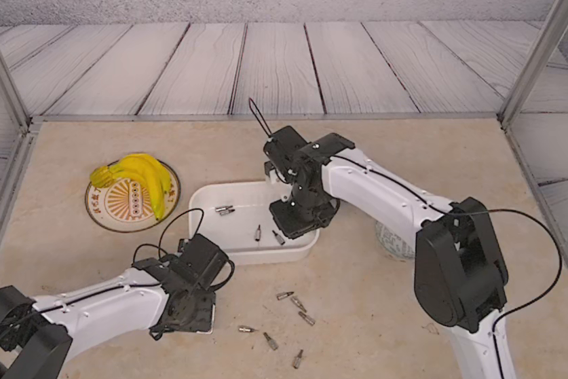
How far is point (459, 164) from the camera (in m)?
1.144
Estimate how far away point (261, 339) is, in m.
0.887
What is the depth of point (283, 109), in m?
1.260
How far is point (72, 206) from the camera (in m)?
1.070
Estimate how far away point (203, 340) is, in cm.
88.5
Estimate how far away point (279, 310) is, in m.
0.922
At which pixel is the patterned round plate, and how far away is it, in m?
(124, 206), 1.064 m
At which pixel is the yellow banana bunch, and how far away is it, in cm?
(156, 178), 103.3 cm
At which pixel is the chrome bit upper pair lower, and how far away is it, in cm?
(309, 319), 90.3 cm
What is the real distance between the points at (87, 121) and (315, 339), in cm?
73.0
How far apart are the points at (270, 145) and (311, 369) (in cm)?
38.0
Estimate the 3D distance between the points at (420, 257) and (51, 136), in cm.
93.6
